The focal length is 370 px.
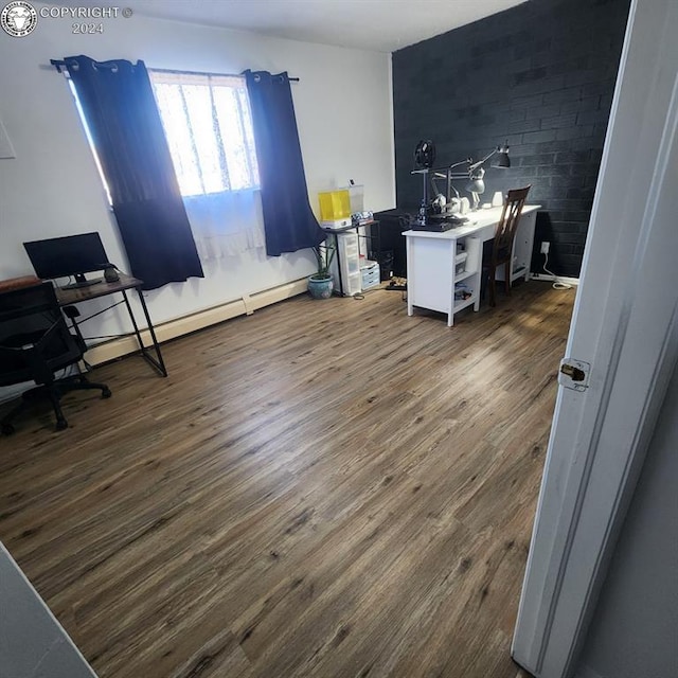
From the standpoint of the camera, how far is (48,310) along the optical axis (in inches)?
89.9

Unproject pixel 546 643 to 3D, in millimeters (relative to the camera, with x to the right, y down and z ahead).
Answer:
(543, 798, 966)

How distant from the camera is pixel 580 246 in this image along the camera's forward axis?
369 cm

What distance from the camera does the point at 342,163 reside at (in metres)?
4.43

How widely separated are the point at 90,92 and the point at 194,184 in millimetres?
918

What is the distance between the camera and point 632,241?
1.83 ft

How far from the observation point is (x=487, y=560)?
1.38 m

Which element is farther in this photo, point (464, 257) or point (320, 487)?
point (464, 257)

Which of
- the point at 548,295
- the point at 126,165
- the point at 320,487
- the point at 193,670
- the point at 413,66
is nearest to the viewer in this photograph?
the point at 193,670

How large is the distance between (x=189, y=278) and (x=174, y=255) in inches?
10.8

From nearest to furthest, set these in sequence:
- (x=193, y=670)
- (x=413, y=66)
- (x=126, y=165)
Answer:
(x=193, y=670)
(x=126, y=165)
(x=413, y=66)

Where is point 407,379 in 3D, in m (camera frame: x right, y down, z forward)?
(0.47, 0.28, 2.54)

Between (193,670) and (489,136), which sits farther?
(489,136)

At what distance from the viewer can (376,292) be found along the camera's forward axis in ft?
13.9

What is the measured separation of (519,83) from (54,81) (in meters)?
3.96

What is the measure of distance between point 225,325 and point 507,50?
12.8ft

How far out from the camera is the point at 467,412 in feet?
7.10

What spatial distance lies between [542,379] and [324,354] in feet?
5.17

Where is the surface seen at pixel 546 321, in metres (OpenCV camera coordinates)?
(1.76, -0.15, 3.13)

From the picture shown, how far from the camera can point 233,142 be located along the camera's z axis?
11.5 feet

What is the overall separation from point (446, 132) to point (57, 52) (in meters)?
3.66

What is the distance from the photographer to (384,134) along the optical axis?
4.80 meters

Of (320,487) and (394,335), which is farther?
(394,335)
